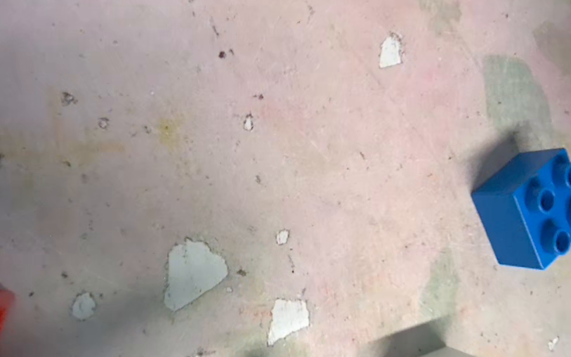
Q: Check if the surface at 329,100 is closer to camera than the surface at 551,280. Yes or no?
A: yes
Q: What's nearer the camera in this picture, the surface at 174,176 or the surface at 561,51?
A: the surface at 174,176
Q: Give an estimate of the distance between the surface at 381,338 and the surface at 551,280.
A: ~8.7 centimeters
